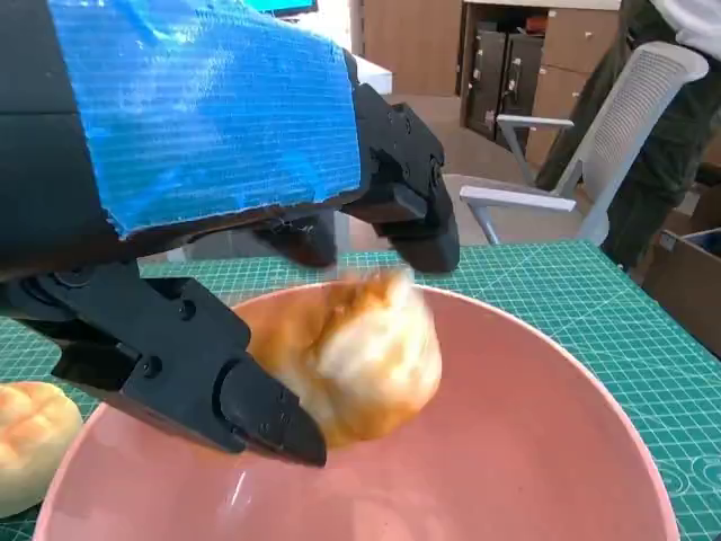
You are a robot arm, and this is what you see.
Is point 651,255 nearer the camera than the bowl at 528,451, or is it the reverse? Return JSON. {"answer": "bowl at 528,451"}
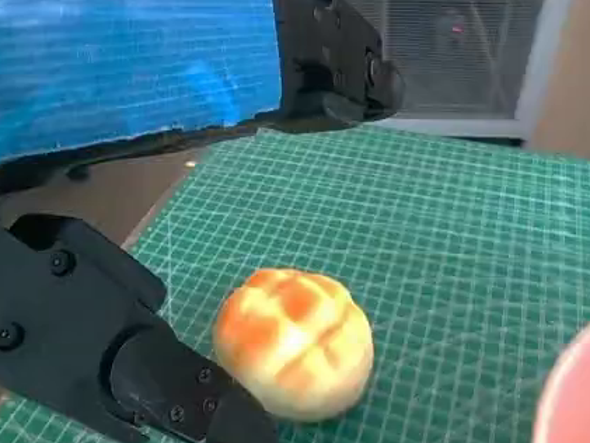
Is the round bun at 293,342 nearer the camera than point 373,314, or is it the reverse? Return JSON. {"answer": "round bun at 293,342"}
